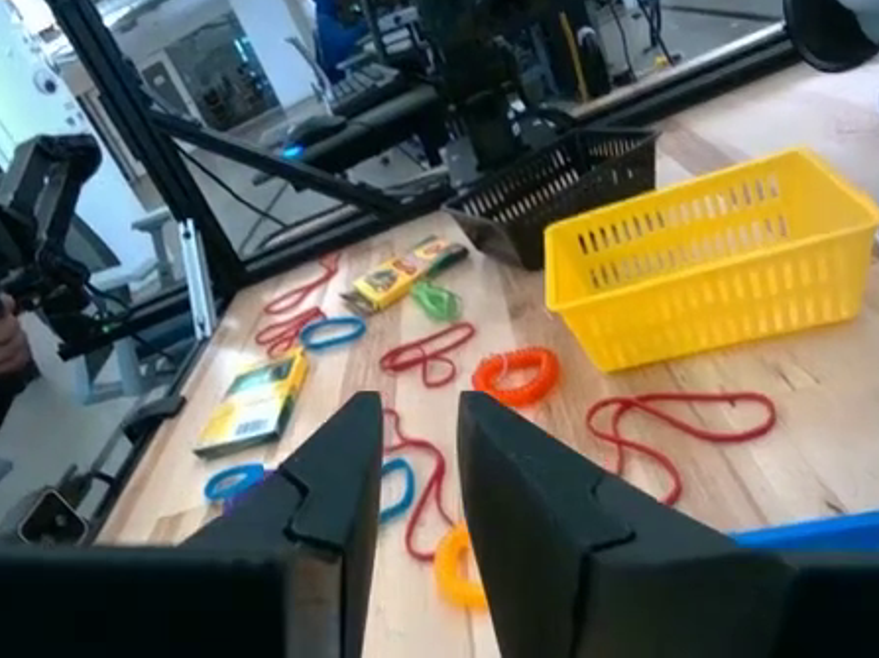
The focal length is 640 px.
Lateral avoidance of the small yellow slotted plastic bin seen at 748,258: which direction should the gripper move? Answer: left
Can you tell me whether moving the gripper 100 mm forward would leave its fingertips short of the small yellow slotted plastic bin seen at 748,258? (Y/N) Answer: Y
